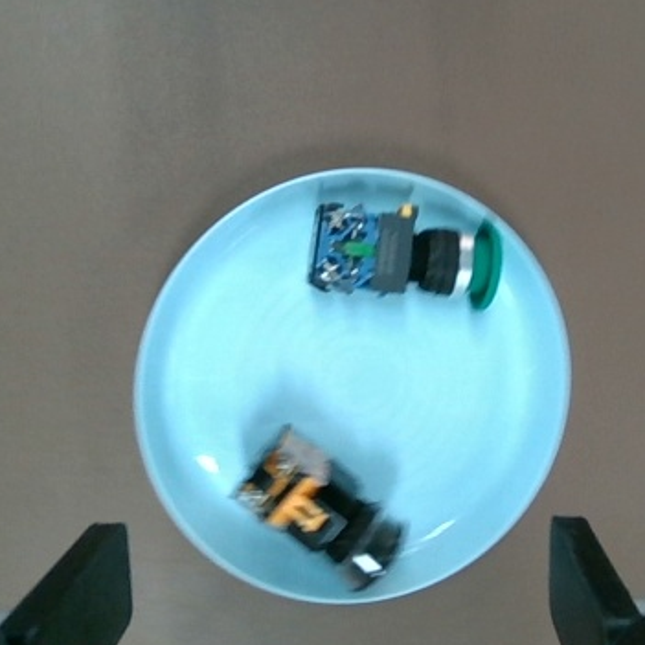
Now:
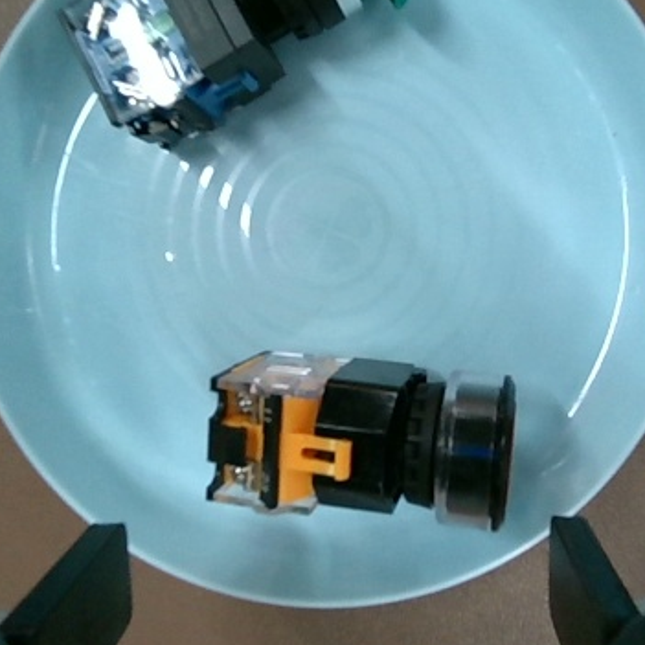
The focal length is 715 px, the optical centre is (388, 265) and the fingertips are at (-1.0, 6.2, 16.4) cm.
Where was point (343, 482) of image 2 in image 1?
[308, 531]
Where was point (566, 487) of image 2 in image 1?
[387, 583]
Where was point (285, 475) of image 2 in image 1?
[280, 511]
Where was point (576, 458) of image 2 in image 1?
[402, 571]
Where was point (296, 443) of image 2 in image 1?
[296, 500]
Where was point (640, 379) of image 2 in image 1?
[458, 549]
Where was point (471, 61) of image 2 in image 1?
[481, 349]
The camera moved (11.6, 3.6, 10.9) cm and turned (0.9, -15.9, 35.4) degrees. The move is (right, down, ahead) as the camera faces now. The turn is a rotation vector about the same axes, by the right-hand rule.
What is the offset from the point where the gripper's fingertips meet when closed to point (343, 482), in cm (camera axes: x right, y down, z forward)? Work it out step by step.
In image 1: (308, 531)
Lens distortion: small
Corrected for the turn = (308, 531) rotated by (-0.9, 15.9, -35.4) degrees = (677, 490)
Parallax in x = 677 - 343 = 334 px
Pixels from centre = 677 - 388 = 289 px
Depth = (focal length * move right - pixels from centre * move ahead) / parallax = (715 * 11.6 - 289 * 10.9) / 334 = (8294 - 3150.1) / 334 = 5143.9 / 334 = 15.4 cm
Right of the camera = (x - centre x) * depth / focal length = (343 - 388) * 15.4 / 715 = -1.0 cm
Down from the camera = (y - centre y) * depth / focal length = (482 - 265) * 15.4 / 715 = 4.7 cm
Offset = (right, down, depth) - fingertips = (-1.0, 4.7, 15.4) - (-1.0, 6.2, 16.4) = (0.0, -1.5, -1.0) cm
Between the fingers? maybe
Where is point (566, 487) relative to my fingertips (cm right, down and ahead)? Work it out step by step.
In image 1: (387, 583)
Lens distortion: small
Corrected for the turn = (387, 583) rotated by (-0.9, 15.9, -35.4) degrees = (787, 495)
Parallax in x = 787 - 566 = 221 px
Pixels from centre = 787 - 388 = 399 px
Depth = (focal length * move right - pixels from centre * move ahead) / parallax = (715 * 11.6 - 399 * 10.9) / 221 = (8294 - 4349.1) / 221 = 3944.9 / 221 = 17.9 cm
Right of the camera = (x - centre x) * depth / focal length = (566 - 388) * 17.9 / 715 = 4.5 cm
Down from the camera = (y - centre y) * depth / focal length = (487 - 265) * 17.9 / 715 = 5.6 cm
Offset = (right, down, depth) - fingertips = (4.5, 5.6, 17.9) - (-1.0, 6.2, 16.4) = (5.5, -0.6, 1.5) cm
Between the fingers? no
